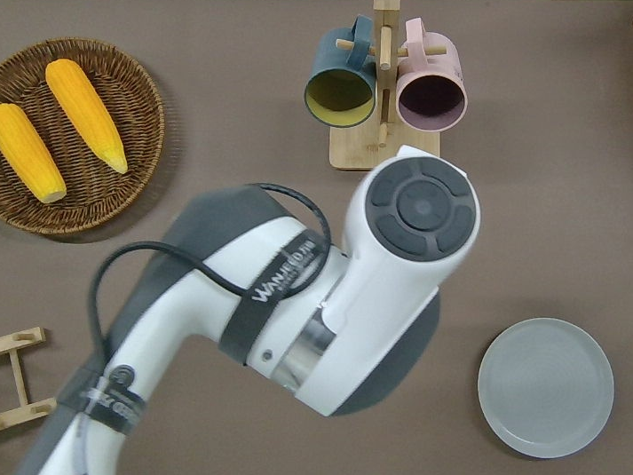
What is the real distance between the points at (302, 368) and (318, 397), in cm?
2.2
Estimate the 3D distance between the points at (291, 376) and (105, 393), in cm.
10.4
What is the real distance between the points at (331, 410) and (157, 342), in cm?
11.3
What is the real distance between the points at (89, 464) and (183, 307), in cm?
9.6
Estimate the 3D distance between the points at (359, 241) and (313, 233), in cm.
5.8
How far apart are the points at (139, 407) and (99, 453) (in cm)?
3.4
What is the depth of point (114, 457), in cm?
34.9
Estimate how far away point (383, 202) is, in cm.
35.7
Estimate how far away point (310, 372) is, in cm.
37.5
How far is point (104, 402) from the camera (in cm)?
34.2
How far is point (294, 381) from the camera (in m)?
0.383
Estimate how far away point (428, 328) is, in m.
0.397
